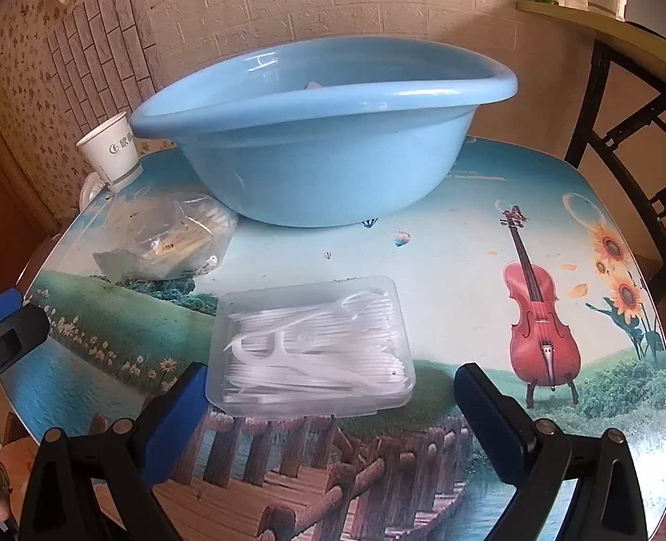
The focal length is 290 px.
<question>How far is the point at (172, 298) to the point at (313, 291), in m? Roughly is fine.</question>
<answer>approx. 0.10 m</answer>
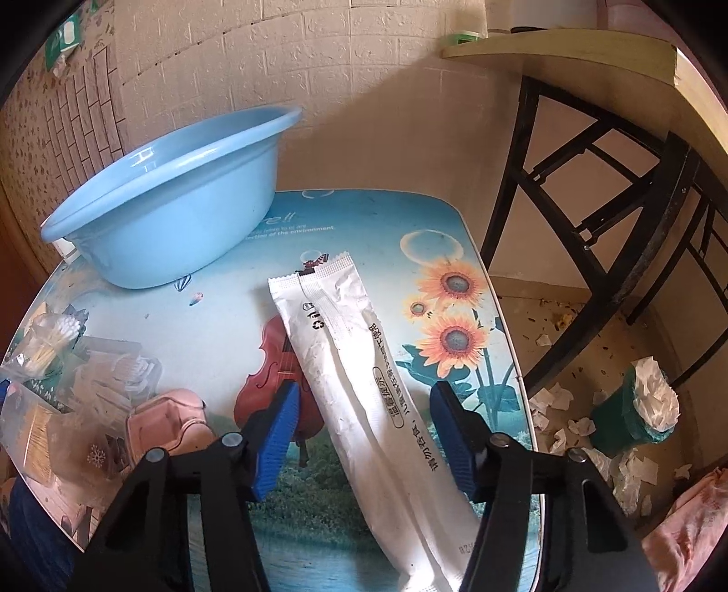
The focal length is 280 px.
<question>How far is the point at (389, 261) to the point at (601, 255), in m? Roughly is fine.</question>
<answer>approx. 0.32 m</answer>
